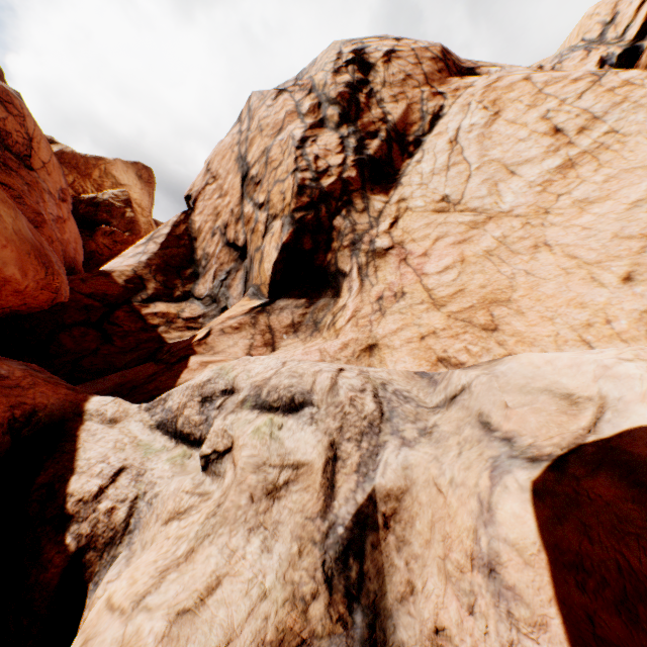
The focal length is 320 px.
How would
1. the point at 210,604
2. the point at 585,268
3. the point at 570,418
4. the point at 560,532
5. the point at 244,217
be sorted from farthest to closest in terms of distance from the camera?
1. the point at 244,217
2. the point at 585,268
3. the point at 210,604
4. the point at 570,418
5. the point at 560,532

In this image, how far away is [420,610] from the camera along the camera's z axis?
83.2 inches

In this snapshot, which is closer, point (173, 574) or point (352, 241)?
point (173, 574)

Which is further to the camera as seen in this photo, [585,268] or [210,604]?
[585,268]

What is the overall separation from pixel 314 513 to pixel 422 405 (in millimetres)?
1499

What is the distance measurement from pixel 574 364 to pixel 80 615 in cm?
654

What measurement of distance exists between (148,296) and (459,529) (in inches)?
722

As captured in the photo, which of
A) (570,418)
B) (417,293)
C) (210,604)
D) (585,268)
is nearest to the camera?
(570,418)

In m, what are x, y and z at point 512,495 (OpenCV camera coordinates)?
(0.97, 0.89, 1.67)

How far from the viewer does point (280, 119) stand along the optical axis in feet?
54.9

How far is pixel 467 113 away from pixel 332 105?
629 cm

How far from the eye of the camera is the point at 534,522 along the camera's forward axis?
152cm

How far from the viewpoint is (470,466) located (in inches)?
82.1

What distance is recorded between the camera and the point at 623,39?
49.9 feet

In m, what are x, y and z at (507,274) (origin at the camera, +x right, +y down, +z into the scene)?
(5.26, -1.40, 9.22)

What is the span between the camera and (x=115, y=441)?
6.09 meters

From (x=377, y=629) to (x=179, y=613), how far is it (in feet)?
4.74

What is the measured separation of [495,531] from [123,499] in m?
5.50

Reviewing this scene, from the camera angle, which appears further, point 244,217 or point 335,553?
point 244,217

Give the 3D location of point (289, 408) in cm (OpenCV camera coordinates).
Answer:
(-40, 101, 383)

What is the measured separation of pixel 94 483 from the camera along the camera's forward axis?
510 centimetres

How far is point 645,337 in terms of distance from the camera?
6457mm

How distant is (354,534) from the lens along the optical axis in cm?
261
